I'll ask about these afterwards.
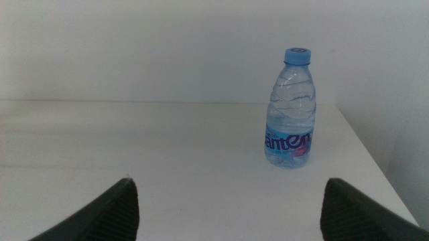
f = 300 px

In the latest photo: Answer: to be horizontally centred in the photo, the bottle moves left.
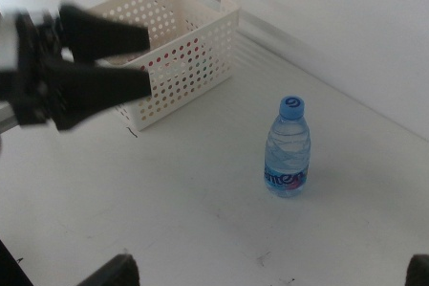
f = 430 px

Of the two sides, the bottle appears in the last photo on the right.
